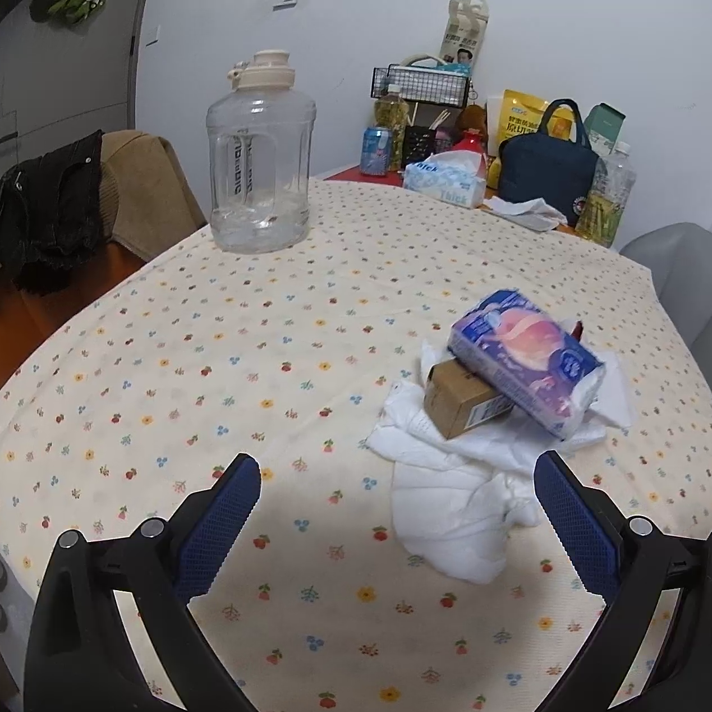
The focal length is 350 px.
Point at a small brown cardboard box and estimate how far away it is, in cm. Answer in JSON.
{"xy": [459, 401], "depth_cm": 15.4}
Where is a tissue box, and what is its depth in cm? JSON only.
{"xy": [506, 340], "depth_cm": 15.4}
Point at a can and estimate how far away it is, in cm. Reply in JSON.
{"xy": [378, 138], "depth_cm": 63.2}
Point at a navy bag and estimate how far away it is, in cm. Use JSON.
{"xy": [540, 165], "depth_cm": 59.9}
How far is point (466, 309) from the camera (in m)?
0.309
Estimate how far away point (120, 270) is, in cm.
44.0
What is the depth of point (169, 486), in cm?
14.5
